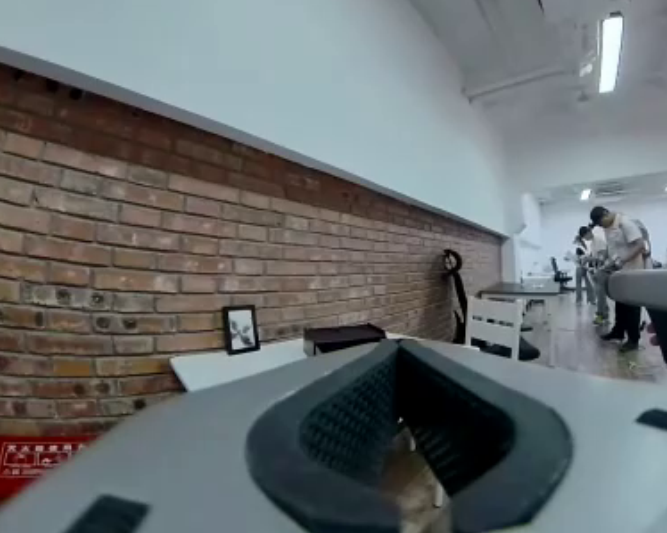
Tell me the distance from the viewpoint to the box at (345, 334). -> Somewhere near 91.3 cm.
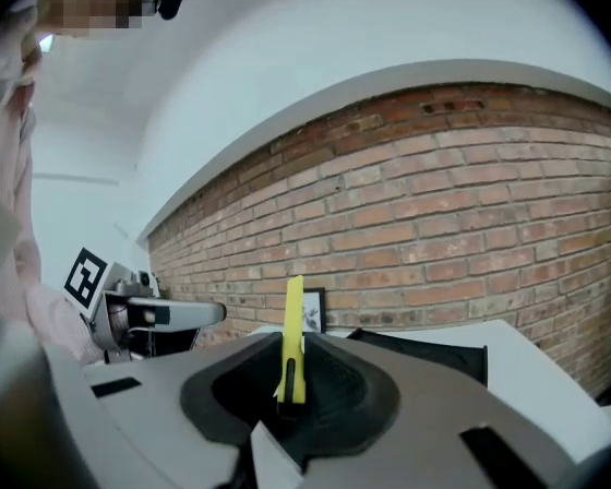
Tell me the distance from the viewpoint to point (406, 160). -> Somewhere near 39.9 cm.
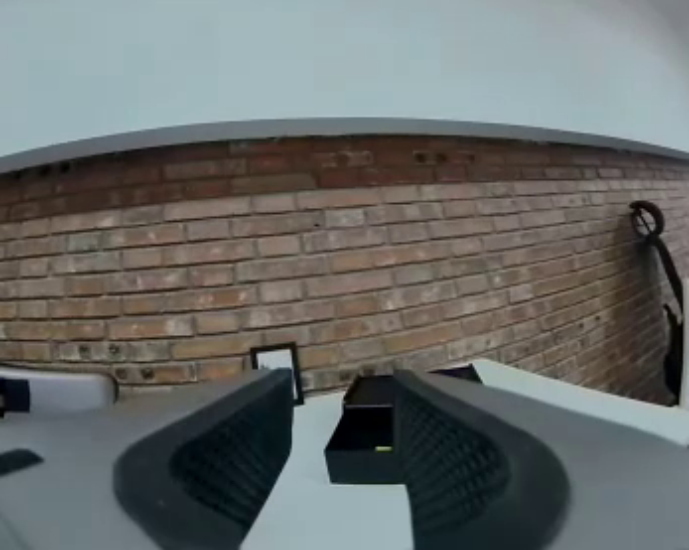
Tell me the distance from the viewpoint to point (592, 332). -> Somewhere near 93.4 cm.
